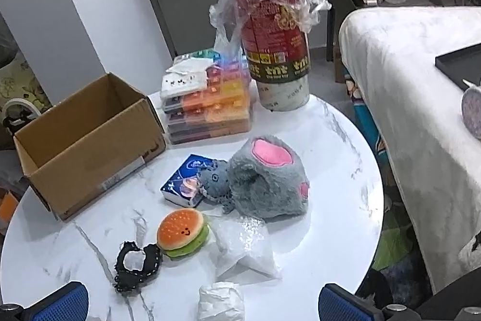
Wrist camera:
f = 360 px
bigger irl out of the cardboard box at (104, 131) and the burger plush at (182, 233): the cardboard box
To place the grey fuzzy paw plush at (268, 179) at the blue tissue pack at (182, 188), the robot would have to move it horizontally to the left in the image.
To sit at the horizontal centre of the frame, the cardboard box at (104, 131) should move right.
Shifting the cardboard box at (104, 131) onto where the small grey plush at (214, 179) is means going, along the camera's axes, 15 centimetres right, 7 centimetres down and 3 centimetres back.
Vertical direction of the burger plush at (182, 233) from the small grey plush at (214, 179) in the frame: down
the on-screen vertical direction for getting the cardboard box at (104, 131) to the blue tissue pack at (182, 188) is down
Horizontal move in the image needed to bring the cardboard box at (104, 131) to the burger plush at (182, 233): right.
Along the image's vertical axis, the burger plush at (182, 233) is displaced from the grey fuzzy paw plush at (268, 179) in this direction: down.
